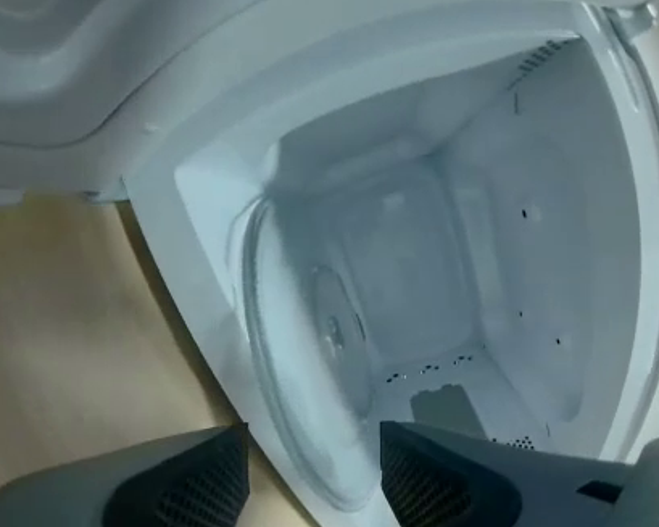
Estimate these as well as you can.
At what distance from the camera does the spot at pixel 186,281 appear in cm? Reply in plain English.
The spot at pixel 186,281 sits 9.4 centimeters from the camera.
Say whether the spot at pixel 522,360 sits closer to the lens than the spot at pixel 266,448 does.
no
Of the spot at pixel 366,329 and the spot at pixel 305,205, which lies nearer to the camera? Reply in plain English.
Of the spot at pixel 366,329 and the spot at pixel 305,205, nearest the camera position is the spot at pixel 305,205.
Give me the depth of the spot at pixel 210,345. Give it in cm. Reply in plain English.
The depth of the spot at pixel 210,345 is 9.9 centimeters.
